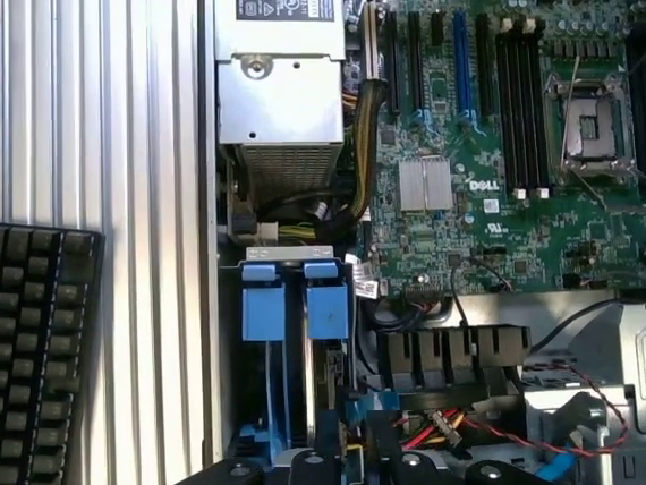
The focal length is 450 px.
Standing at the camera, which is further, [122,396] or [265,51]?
[122,396]

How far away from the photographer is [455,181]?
14.85 inches

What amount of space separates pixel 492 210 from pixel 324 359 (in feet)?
0.74

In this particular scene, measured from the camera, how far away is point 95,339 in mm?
362

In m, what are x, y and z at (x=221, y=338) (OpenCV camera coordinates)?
(-0.048, 0.045, 0.209)

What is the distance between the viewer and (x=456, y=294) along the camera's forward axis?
0.35 metres

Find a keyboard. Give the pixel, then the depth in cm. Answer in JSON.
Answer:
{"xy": [18, 362], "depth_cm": 31.7}

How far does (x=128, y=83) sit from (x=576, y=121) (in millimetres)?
391

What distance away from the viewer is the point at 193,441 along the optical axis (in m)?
0.36

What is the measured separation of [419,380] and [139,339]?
0.23 m

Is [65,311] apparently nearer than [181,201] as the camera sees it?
Yes

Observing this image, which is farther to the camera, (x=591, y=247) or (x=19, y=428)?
(x=591, y=247)

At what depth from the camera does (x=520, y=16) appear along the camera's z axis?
15.57 inches

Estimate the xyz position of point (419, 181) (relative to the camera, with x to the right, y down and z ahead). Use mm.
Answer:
(79, -49, 365)

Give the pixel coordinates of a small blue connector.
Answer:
[353,408]

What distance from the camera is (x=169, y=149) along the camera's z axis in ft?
1.26

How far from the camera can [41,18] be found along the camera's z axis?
0.38 m

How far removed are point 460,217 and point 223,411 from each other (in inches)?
9.94

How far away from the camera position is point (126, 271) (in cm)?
37.0
